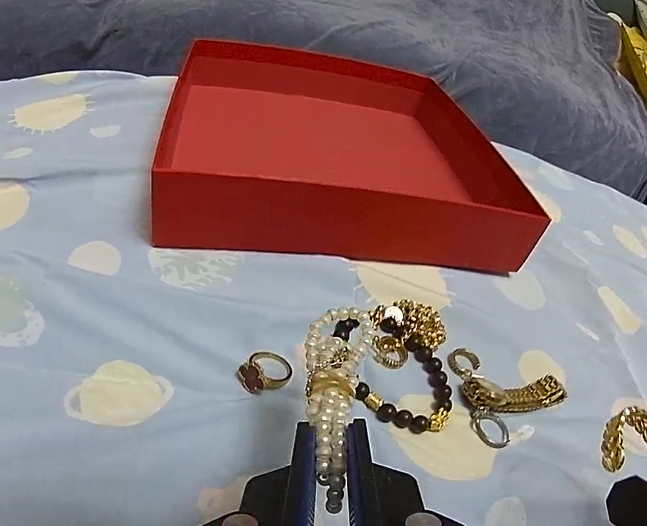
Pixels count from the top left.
[request] Can you see whether the point at 392,64 or the point at 390,413 is farther from the camera?
A. the point at 392,64 B. the point at 390,413
[reply] A.
[request] The point at 205,320 or the point at 180,6: which one is farther away from the camera?
A. the point at 180,6 B. the point at 205,320
[reply] A.
[request] Camera-to-point at 517,200 range?
A. 175mm B. 305mm C. 534mm D. 934mm
[reply] B.
[request] The point at 581,30 — depth?
A. 2392mm B. 604mm C. 1202mm D. 304mm
[reply] C.
[request] What's the range from the camera to the point at 158,270?
A. 125mm B. 225mm C. 407mm D. 734mm
[reply] B.
[request] How far from the point at 517,200 is the point at 205,320?
A. 129mm B. 228mm
[reply] B.
